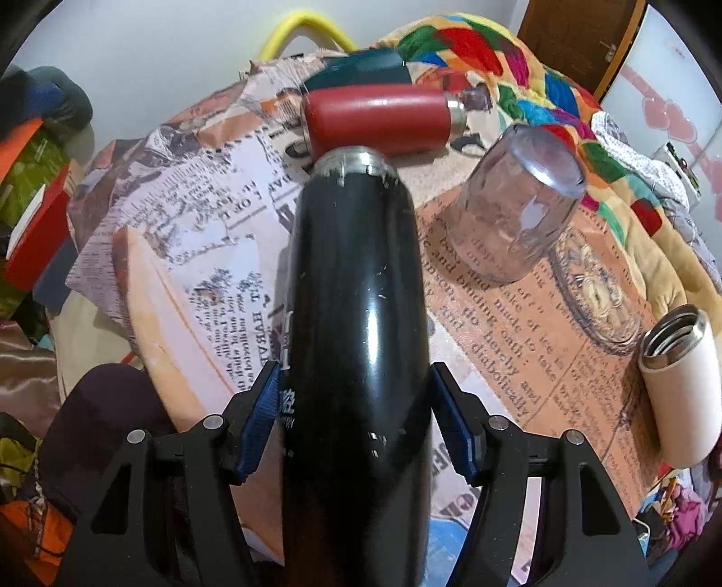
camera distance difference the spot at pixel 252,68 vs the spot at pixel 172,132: 3.7 inches
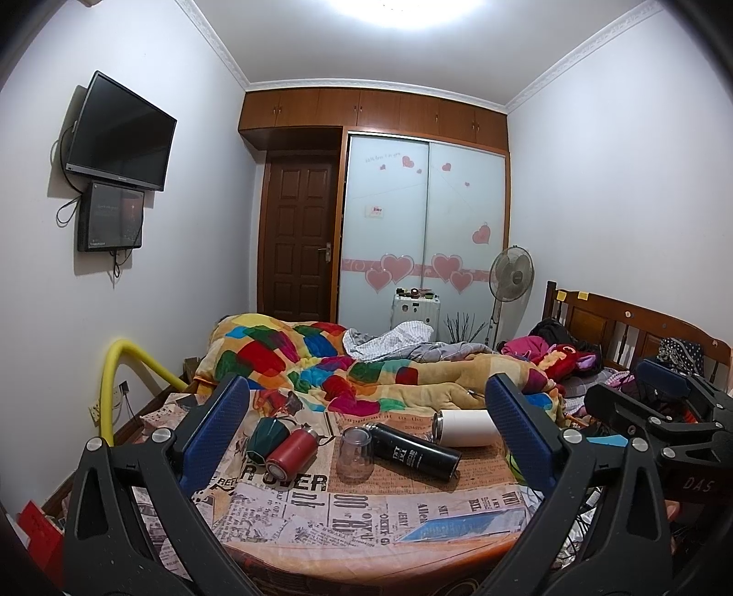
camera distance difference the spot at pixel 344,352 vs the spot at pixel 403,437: 31.4 inches
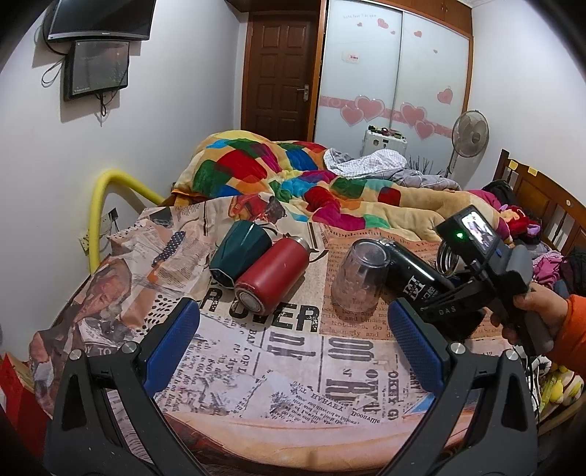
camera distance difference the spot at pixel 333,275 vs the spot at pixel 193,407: 7.0 inches
